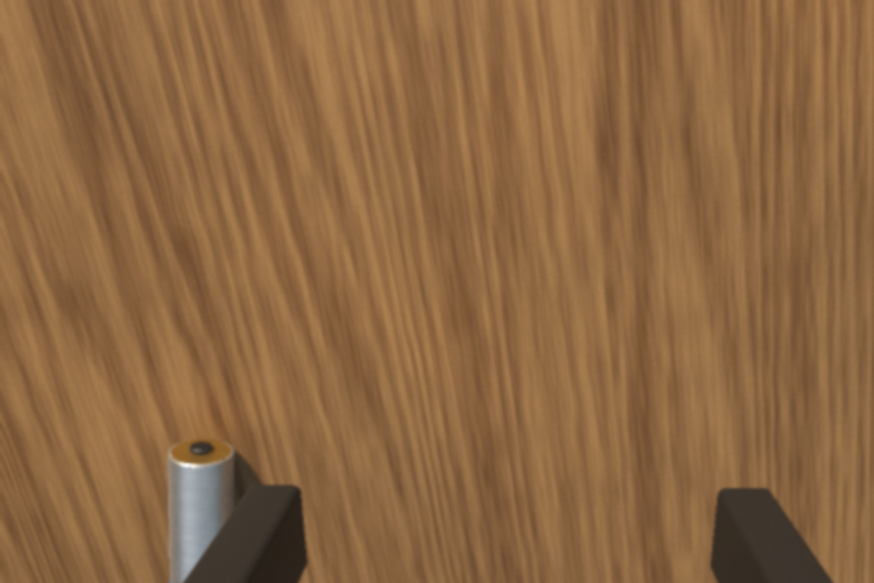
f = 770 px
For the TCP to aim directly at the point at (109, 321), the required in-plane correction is 90 mm to the left and 15 mm up.
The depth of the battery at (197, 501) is 174 mm.
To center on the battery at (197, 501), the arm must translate left.
